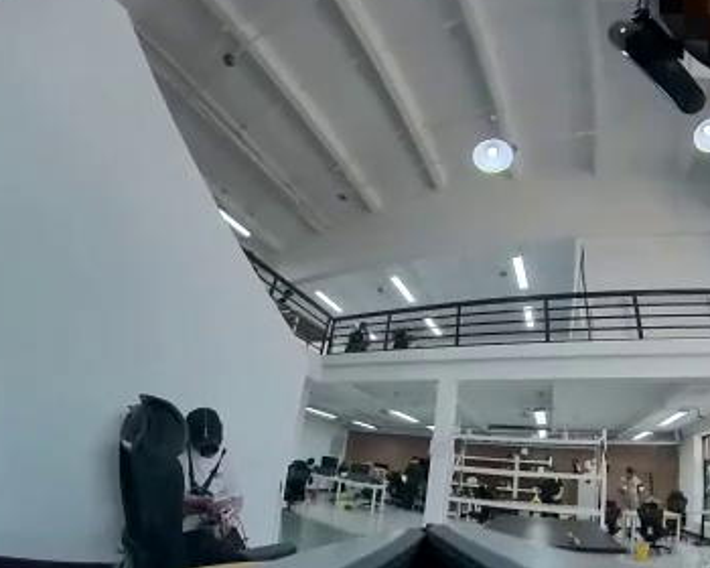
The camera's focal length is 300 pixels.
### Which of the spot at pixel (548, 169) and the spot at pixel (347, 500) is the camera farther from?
The spot at pixel (347, 500)

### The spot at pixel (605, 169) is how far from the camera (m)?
About 4.77 m

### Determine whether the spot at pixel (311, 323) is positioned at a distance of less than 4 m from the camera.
No

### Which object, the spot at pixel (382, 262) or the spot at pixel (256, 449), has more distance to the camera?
The spot at pixel (382, 262)

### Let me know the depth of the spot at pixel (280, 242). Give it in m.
About 8.92 m

